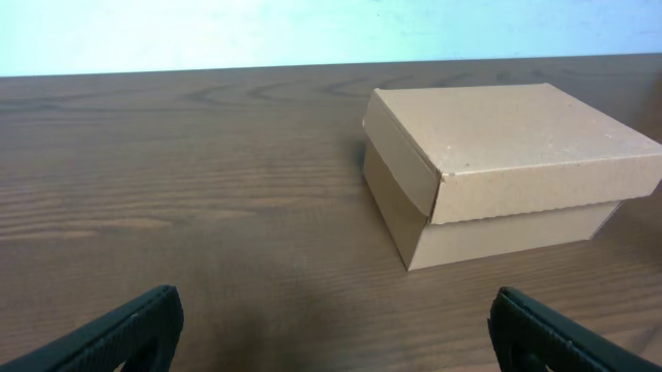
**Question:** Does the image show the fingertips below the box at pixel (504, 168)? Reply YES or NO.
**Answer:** YES

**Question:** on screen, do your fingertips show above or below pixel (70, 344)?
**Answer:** Above

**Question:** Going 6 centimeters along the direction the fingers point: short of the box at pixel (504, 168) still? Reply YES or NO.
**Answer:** YES

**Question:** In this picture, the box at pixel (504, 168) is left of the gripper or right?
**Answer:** Right

